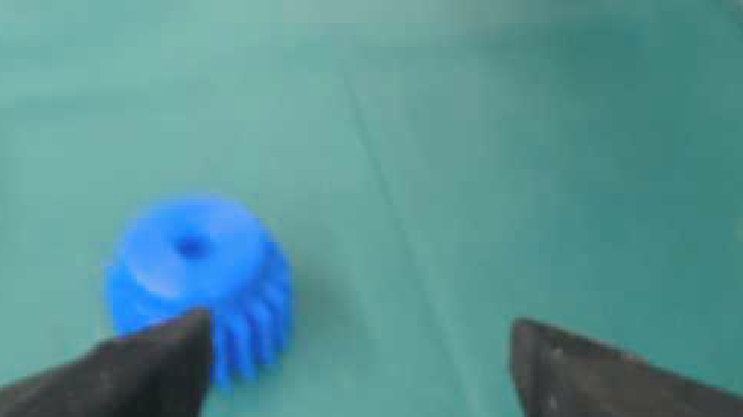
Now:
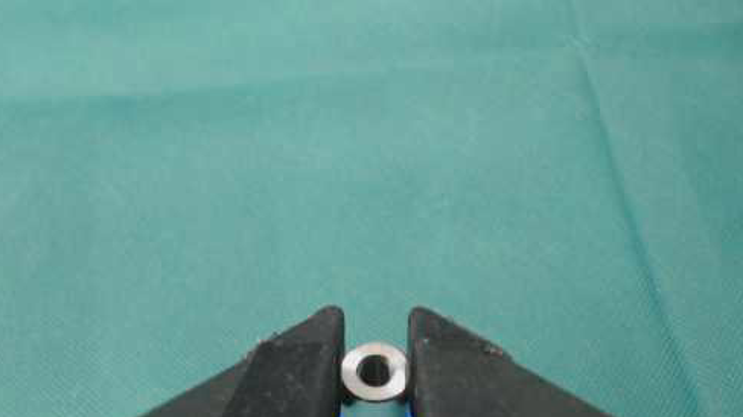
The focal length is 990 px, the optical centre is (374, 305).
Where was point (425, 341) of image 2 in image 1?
on the gripper
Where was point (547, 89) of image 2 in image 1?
[319, 77]
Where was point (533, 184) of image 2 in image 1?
[308, 128]
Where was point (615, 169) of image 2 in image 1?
[361, 117]
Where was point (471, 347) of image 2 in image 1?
on the gripper
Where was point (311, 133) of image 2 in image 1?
[162, 108]
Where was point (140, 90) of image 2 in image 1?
[46, 91]
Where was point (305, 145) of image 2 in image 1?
[158, 115]
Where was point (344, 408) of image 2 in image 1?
moved
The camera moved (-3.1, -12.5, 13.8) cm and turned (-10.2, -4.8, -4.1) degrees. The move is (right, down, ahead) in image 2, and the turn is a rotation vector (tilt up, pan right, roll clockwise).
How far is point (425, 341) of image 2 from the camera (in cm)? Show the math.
In image 1: it moves with the camera, so can't triangulate
Depth ~ 13.4 cm
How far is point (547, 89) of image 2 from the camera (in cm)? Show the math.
In image 1: (319, 77)
Lens distortion: small
Without the rotation = (319, 77) rotated by (10.2, 4.8, 4.1) degrees = (425, -119)
Shift in y = -119 - 89 = -208 px
Pixels from centre = -119 - 305 = -424 px
Depth = (focal length * move down - pixels from centre * move ahead) / shift = (990 * (-12.5) - (-424) * 13.8) / (-208) = (-12375 - (-5851.2)) / (-208) = -6523.8 / (-208) = 31.4 cm
